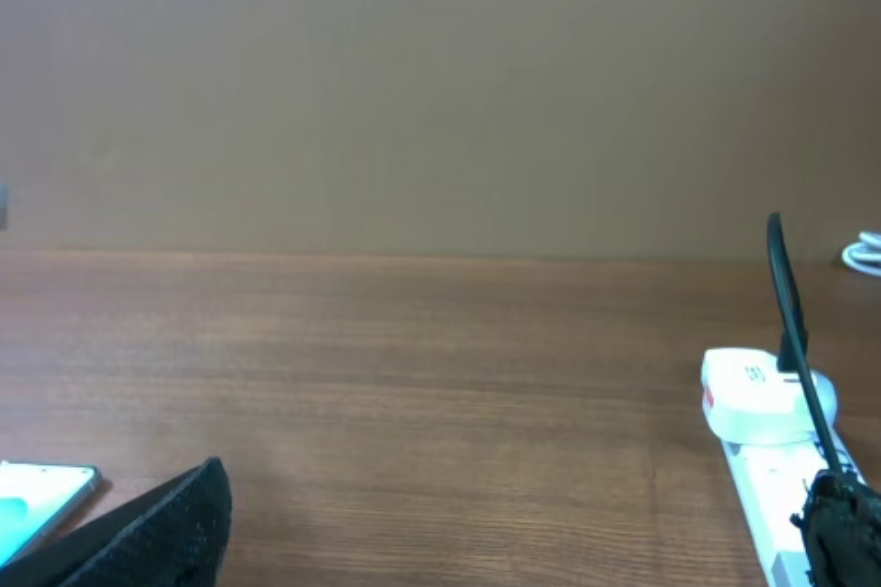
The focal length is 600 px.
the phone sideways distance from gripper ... Left: 10.8 inches.
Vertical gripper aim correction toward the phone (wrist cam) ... Down.
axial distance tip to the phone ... 6.3 inches.
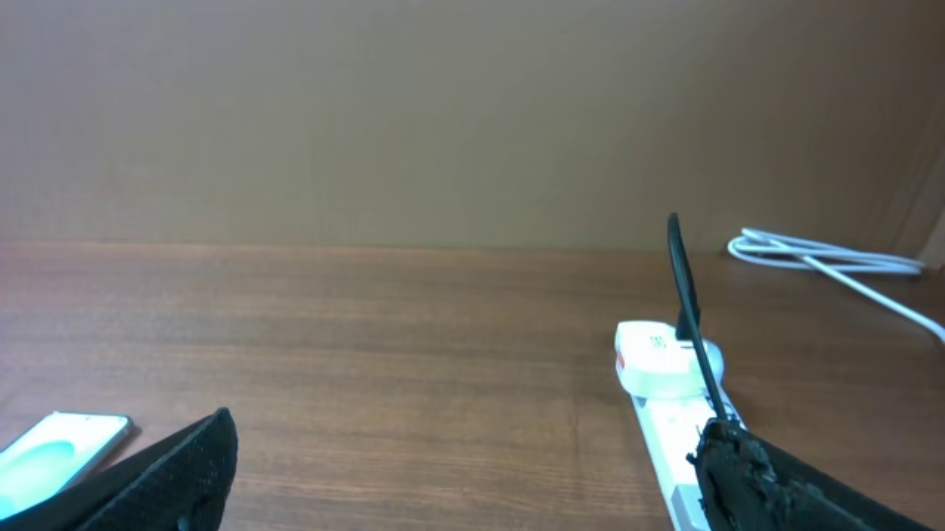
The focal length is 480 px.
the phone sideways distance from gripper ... Left: 10.8 inches.
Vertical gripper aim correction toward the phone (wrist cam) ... Down.
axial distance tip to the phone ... 6.4 inches.
